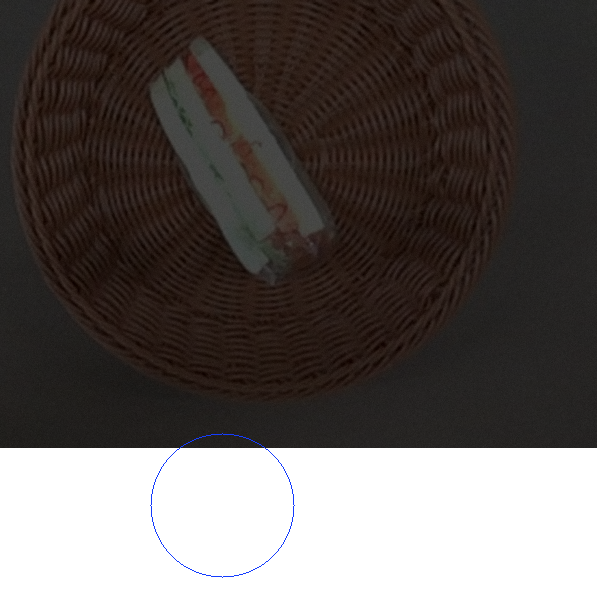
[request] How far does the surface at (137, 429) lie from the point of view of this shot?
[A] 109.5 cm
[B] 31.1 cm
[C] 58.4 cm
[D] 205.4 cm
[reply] [C] 58.4 cm
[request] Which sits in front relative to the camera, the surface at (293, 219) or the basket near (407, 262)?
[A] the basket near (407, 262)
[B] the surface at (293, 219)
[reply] [B] the surface at (293, 219)
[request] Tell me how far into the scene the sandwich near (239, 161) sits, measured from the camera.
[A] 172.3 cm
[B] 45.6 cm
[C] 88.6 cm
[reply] [B] 45.6 cm
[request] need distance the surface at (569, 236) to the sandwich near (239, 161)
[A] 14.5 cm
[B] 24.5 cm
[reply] [B] 24.5 cm
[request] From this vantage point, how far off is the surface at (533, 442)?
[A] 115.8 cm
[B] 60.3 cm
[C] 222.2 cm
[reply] [B] 60.3 cm
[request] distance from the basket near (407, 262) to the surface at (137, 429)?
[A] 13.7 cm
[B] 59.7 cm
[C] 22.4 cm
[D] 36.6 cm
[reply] [C] 22.4 cm
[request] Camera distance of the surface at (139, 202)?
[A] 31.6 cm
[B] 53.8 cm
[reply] [B] 53.8 cm
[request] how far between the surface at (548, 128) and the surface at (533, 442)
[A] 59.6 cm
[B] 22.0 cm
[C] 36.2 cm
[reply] [B] 22.0 cm
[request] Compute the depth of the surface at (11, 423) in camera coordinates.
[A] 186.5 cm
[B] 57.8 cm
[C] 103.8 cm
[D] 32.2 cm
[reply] [B] 57.8 cm
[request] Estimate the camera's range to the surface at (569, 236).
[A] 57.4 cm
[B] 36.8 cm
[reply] [A] 57.4 cm
